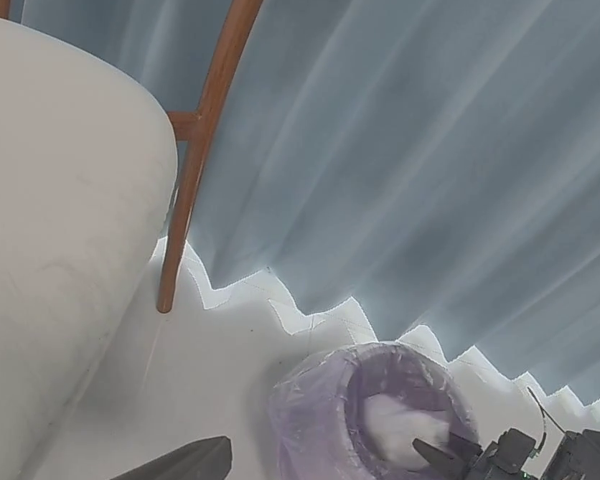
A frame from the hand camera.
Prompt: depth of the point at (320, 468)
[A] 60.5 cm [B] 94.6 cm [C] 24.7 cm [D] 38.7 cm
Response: [D]

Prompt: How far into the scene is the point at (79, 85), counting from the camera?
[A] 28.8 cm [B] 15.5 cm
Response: [A]

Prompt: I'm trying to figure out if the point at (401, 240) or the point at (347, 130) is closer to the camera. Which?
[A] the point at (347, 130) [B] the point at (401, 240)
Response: [A]

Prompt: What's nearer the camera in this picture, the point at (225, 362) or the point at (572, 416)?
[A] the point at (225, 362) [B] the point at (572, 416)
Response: [A]

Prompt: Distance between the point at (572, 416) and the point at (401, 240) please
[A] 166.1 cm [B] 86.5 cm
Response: [B]

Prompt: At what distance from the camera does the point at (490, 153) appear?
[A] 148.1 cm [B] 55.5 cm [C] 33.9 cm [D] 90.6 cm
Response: [B]

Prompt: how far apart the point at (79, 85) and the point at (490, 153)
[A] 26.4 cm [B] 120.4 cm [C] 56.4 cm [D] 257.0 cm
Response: [C]

